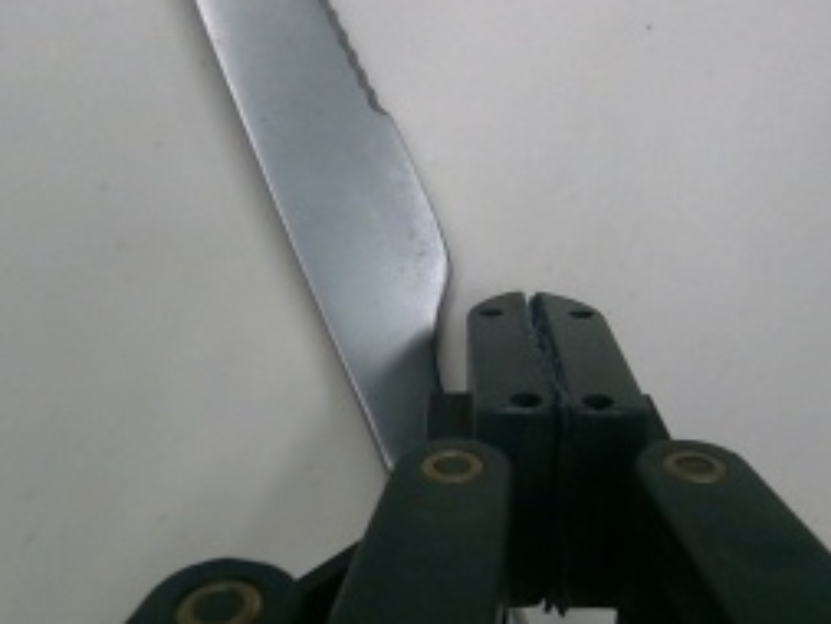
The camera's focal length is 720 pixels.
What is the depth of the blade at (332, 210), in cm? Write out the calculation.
Actual size: about 2.1 cm
Endpoints: (286, 230), (416, 176)
Apparent size = sqrt((416 - 286)^2 + (230 - 176)^2) = 141 px
Depth = focal length * actual size / apparent size = 720 * 2.1 / 141 = 10.7 cm
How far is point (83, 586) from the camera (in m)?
0.09
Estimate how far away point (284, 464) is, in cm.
10.1
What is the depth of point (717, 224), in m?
0.12
